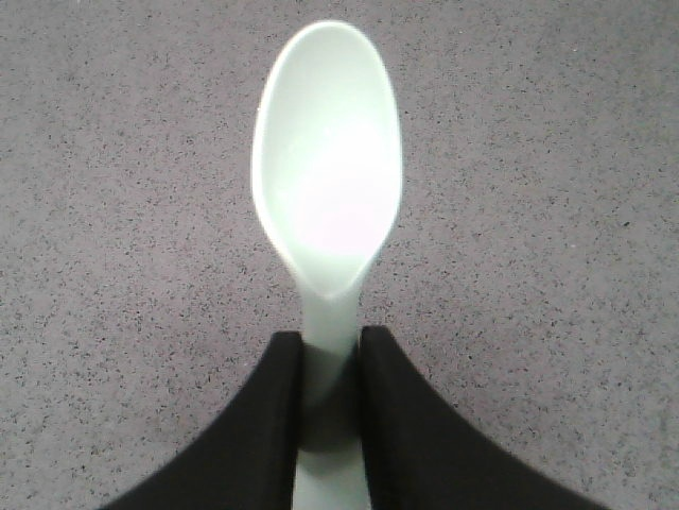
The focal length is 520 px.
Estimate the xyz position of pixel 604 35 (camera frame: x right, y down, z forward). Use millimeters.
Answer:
(282, -201, 540)

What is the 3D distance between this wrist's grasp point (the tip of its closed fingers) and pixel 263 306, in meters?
0.297

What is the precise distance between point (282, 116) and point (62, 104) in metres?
0.447

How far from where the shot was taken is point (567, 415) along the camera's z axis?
38.6 cm

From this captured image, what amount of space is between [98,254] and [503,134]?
0.368m

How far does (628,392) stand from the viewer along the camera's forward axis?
39.4cm

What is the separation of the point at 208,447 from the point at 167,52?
1.661 ft

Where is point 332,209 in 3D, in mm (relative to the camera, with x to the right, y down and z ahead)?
(1, -5, 118)

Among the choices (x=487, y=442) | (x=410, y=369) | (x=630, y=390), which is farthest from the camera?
(x=630, y=390)

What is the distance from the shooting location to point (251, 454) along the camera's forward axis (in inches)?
2.79

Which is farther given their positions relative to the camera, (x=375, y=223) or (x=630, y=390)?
(x=630, y=390)

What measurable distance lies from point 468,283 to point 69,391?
31.1cm

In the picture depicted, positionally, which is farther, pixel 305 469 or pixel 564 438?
pixel 564 438

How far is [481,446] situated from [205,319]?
0.355 m

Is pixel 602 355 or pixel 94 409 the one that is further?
pixel 602 355

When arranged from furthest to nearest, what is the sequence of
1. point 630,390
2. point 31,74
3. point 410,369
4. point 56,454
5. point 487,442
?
point 31,74 > point 630,390 > point 56,454 > point 410,369 > point 487,442

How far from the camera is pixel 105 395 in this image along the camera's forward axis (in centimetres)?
38.2

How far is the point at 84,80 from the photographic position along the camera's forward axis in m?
0.497

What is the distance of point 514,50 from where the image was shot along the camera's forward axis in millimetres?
528

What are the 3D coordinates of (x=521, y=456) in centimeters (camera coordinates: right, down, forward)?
(13.7, 15.8, 37.4)

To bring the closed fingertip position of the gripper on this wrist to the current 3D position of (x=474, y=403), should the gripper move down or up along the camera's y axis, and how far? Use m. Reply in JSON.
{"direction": "down", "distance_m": 0.095}

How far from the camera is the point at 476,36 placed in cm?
53.4

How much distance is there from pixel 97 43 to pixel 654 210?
53.6 centimetres

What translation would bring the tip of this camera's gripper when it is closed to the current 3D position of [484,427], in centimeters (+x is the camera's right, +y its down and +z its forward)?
(11.2, 11.0, 26.1)

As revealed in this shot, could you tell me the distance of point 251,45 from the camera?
52.1cm

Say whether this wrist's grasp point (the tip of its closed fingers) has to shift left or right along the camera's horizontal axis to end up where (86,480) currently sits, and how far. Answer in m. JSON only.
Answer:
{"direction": "left", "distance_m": 0.164}

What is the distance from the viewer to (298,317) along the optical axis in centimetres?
40.9
